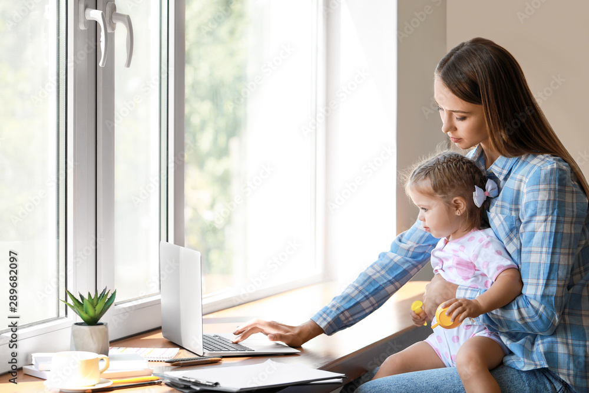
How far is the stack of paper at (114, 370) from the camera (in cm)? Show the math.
Opposite edges: (23, 367), (148, 366)
True span parallel to the image plane ≈ 24.8 cm
Span in pixels = √((148 − 23)² + (367 − 366)²) = 125 px
Focal length ≈ 1350 px
Depth = focal length × true span / span in pixels = 1350 × 24.8 / 125 = 267.8 cm
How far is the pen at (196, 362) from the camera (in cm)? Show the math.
Opposite edges: (170, 364), (221, 359)
True span parallel to the image plane ≈ 10.4 cm
Span in pixels = √((221 − 170)² + (364 − 359)²) = 51 px
Depth = focal length × true span / span in pixels = 1350 × 10.4 / 51 = 275.3 cm
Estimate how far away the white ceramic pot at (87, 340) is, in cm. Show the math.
Opposite edges: (70, 339), (109, 339)
True span parallel to the image plane ≈ 7.7 cm
Span in pixels = 109 − 70 = 39 px
Depth = focal length × true span / span in pixels = 1350 × 7.7 / 39 = 266.5 cm
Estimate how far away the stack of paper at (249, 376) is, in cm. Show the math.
Opposite edges: (156, 373), (344, 376)
True span parallel to the image plane ≈ 36.2 cm
Span in pixels = √((344 − 156)² + (376 − 373)²) = 188 px
Depth = focal length × true span / span in pixels = 1350 × 36.2 / 188 = 259.9 cm
